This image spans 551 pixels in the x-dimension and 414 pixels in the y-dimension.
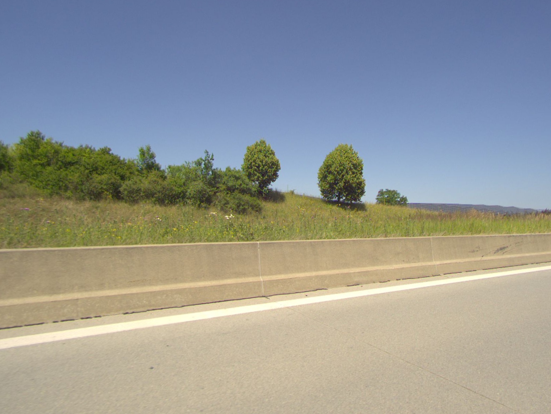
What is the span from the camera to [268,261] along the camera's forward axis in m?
6.33

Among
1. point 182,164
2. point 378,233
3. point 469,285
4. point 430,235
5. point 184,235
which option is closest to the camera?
point 184,235

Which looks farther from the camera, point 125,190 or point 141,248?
point 125,190

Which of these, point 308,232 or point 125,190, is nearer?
point 308,232

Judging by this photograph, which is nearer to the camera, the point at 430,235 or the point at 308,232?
the point at 308,232

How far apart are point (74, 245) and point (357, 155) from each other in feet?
144

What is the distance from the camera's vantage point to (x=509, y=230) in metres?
11.6

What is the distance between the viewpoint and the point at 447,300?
5894 millimetres

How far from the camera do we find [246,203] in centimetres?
3645

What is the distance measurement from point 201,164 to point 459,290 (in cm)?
3344

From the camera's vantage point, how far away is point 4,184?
27500 millimetres

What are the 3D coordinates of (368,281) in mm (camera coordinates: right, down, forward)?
(1956, 1515, 7376)

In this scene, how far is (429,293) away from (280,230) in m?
3.34

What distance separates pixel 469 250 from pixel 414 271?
2456 mm

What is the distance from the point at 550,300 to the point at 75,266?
7659 mm

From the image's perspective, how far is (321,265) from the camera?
698cm

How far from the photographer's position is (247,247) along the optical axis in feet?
20.2

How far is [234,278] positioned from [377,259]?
354cm

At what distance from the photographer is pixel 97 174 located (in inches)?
1185

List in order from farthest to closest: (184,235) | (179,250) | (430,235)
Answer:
(430,235)
(184,235)
(179,250)

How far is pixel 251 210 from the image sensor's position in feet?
118

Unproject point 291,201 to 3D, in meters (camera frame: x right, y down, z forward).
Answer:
(1.95, -0.68, 42.55)

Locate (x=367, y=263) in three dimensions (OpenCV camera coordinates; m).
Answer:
(2.00, 1.19, 7.62)
